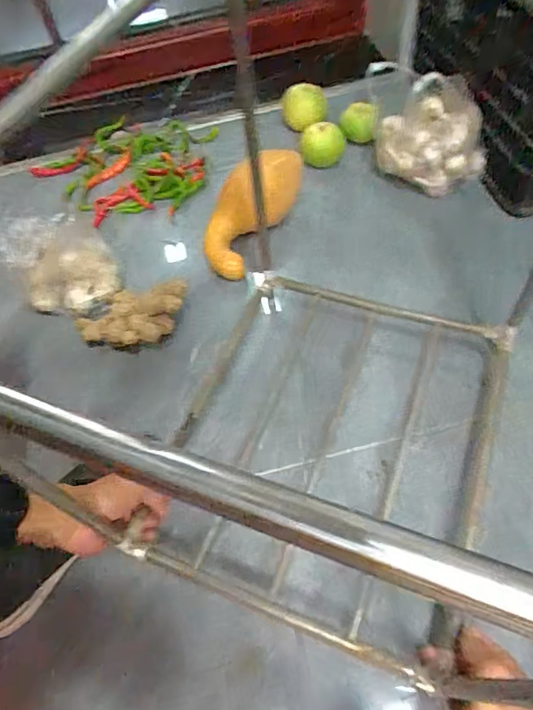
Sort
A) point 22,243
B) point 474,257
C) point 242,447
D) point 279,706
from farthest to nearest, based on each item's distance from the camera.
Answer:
point 474,257, point 22,243, point 242,447, point 279,706

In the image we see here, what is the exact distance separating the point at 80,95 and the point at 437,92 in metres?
0.873

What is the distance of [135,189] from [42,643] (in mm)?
767

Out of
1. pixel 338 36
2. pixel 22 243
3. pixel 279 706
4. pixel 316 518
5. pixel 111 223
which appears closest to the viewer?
pixel 316 518

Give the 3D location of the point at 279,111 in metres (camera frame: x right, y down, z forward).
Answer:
(0.028, -0.529, 1.057)

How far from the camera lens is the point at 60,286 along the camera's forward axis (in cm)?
77.4

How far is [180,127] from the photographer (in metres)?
1.046

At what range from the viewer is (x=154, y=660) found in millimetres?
535

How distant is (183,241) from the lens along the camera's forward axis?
88.1 centimetres

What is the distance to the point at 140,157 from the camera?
1015 mm

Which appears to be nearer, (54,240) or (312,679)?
(312,679)

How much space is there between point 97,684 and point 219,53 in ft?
4.199

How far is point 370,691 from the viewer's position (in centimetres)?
48.2

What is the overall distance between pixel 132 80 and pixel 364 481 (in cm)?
112.9

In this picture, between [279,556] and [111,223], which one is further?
[111,223]

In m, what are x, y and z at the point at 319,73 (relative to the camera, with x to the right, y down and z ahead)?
(0.133, -0.707, 1.225)

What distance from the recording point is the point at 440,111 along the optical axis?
827 millimetres

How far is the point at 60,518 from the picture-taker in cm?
44.3

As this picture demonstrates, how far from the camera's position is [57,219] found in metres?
0.743

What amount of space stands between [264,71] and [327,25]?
211 millimetres

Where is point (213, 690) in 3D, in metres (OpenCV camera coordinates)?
(-0.056, 0.349, 0.508)

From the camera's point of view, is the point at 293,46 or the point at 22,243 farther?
the point at 293,46

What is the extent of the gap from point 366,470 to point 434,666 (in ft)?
0.697
